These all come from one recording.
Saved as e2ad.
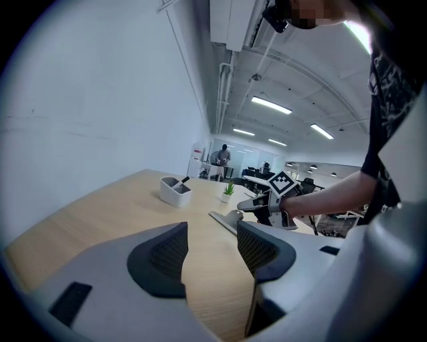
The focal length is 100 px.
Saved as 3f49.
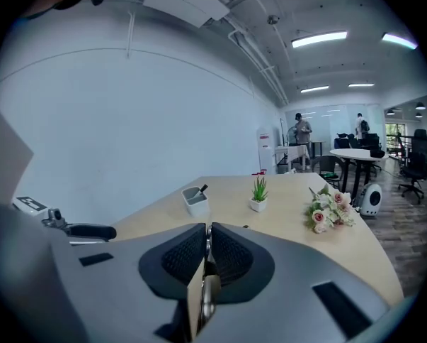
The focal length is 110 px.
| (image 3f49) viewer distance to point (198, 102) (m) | 1.13 |
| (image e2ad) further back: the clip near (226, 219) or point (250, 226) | clip near (226, 219) |
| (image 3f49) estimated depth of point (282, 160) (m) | 3.83 |
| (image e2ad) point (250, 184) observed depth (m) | 2.41 |
